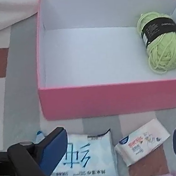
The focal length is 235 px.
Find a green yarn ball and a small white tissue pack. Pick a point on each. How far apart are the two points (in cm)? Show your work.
Green yarn ball: at (161, 42), depth ≈ 43.1 cm
Small white tissue pack: at (142, 142), depth ≈ 36.5 cm
Difference in the image plane ≈ 17.5 cm
Depth difference = 43.1 - 36.5 = 6.6 cm
Distance = √(difference in the image plane² + depth difference²) = √(17.5² + 6.6²) = 18.7 cm
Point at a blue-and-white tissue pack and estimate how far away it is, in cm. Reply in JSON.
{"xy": [84, 156], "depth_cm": 33.7}
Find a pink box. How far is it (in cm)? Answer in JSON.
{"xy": [124, 93], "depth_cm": 33.4}
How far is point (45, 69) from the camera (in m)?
0.419
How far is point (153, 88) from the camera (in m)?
0.335
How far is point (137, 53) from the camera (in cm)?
48.3
